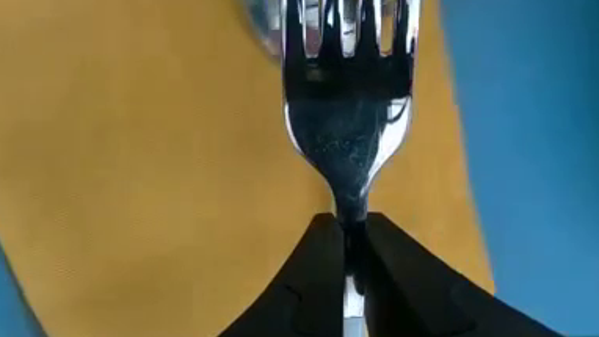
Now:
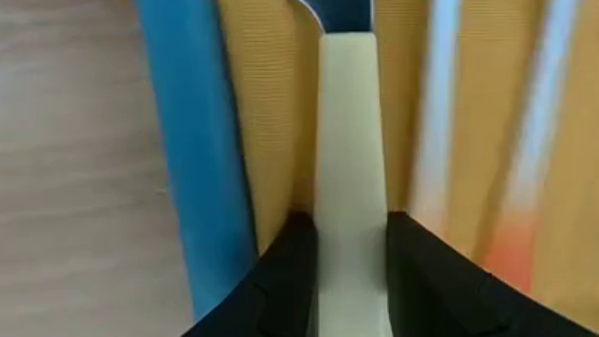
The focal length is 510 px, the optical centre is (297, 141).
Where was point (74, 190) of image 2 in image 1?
out of view
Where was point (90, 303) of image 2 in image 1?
out of view
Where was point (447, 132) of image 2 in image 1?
hidden
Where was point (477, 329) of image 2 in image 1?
on the gripper
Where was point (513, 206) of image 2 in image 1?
out of view
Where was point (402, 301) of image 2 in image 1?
on the gripper
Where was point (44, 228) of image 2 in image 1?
out of view
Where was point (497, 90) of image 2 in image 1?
hidden
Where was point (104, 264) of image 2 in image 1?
out of view
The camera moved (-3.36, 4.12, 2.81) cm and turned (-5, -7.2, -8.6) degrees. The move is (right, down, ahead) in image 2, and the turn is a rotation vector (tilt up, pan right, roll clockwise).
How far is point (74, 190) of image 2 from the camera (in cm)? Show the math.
In image 1: out of view, so can't triangulate
Depth by eye ≈ 11.1 cm
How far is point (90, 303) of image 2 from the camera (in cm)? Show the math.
In image 1: out of view, so can't triangulate
Depth by eye ≈ 12.0 cm
